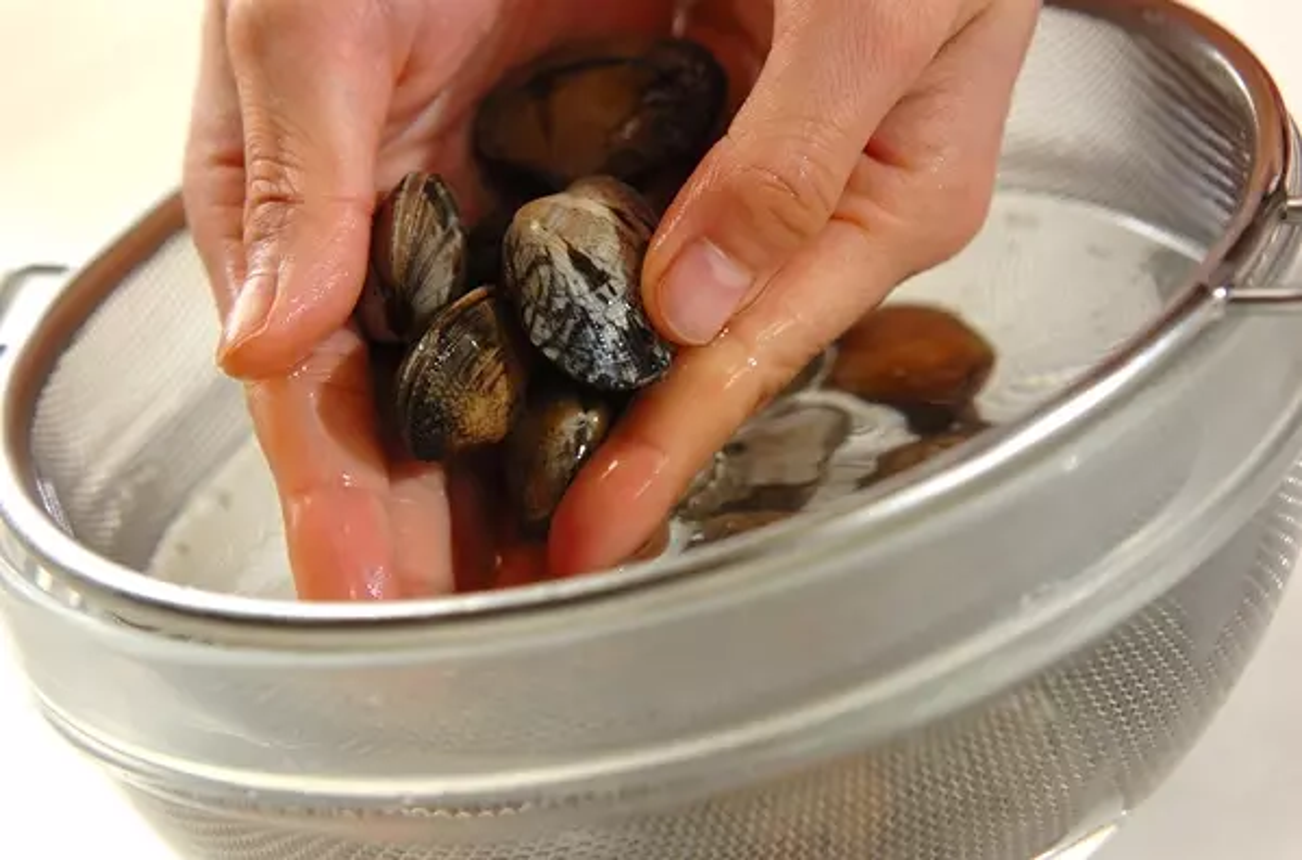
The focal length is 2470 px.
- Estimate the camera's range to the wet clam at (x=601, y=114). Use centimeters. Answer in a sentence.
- In this image, the depth of the wet clam at (x=601, y=114) is roughly 38.7 centimeters.
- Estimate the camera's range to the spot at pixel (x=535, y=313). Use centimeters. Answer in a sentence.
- In this image, the depth of the spot at pixel (x=535, y=313) is roughly 33.9 centimeters.
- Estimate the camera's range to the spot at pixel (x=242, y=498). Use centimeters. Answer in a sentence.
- In this image, the depth of the spot at pixel (x=242, y=498) is roughly 42.9 centimeters.
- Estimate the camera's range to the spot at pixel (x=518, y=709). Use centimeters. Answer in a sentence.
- In this image, the depth of the spot at pixel (x=518, y=709) is roughly 29.8 centimeters.
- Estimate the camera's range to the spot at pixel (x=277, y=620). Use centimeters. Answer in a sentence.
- In this image, the depth of the spot at pixel (x=277, y=620) is roughly 29.7 centimeters.
